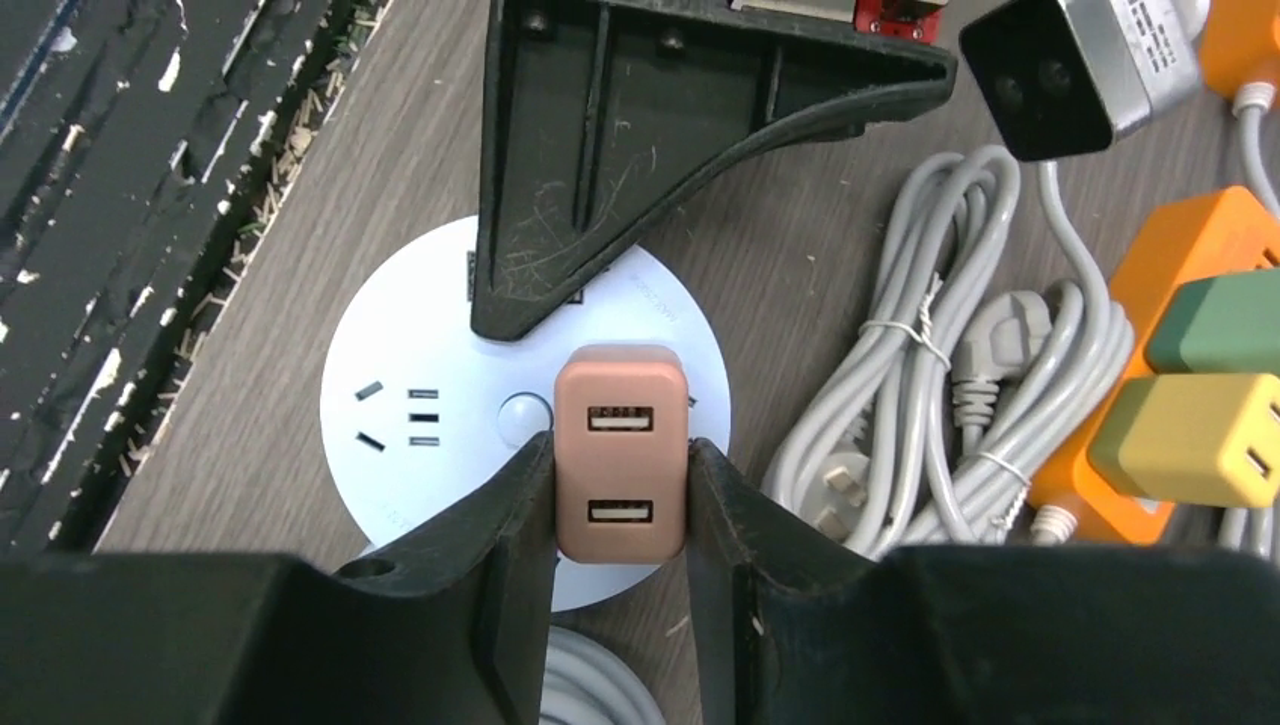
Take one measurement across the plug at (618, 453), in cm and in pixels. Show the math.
True size: about 2.5 cm
Opposite edges: (554, 453), (687, 453)
Size in pixels = 687 - 554 = 133 px
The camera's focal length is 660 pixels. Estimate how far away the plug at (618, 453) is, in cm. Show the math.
Distance from the camera = focal length * true size / size in pixels = 660 * 2.5 / 133 = 12.4 cm
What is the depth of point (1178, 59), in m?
0.150
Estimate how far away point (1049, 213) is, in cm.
24.9
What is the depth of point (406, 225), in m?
0.211
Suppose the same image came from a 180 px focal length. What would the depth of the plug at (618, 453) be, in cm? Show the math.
Distance from the camera = focal length * true size / size in pixels = 180 * 2.5 / 133 = 3.4 cm
